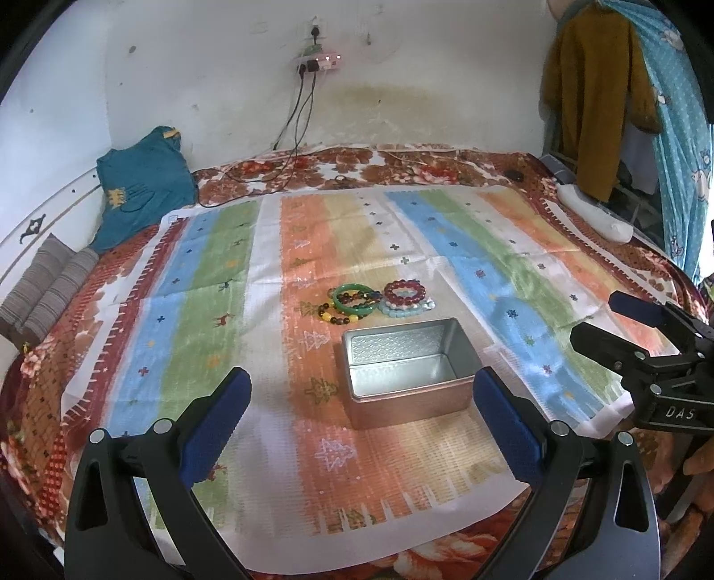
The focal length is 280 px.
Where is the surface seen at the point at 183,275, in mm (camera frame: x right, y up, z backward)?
(-368, 40, -480)

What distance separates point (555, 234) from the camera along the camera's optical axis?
68.1cm

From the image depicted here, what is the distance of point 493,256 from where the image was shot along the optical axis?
54.9 centimetres

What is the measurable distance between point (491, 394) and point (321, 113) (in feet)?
3.72

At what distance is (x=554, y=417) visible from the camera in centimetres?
25.9

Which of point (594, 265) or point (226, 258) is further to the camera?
point (594, 265)

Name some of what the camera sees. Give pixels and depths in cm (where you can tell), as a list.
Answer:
- bracelets (375,298)
- metal tin (408,370): 33.3 cm
- striped cloth (223,312): 40.5 cm

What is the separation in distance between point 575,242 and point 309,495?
0.92m

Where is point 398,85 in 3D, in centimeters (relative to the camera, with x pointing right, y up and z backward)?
(15.0, 84.8, -87.3)

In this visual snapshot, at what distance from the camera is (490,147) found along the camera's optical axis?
109.0cm

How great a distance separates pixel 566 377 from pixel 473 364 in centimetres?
19.5

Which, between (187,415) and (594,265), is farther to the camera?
(594,265)

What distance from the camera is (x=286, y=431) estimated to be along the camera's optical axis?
0.26 m

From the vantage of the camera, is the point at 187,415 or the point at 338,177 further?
the point at 338,177

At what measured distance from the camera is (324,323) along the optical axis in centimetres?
40.2

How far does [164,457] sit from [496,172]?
1.26 metres

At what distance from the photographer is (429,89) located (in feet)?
2.93

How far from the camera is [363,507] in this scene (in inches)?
7.79
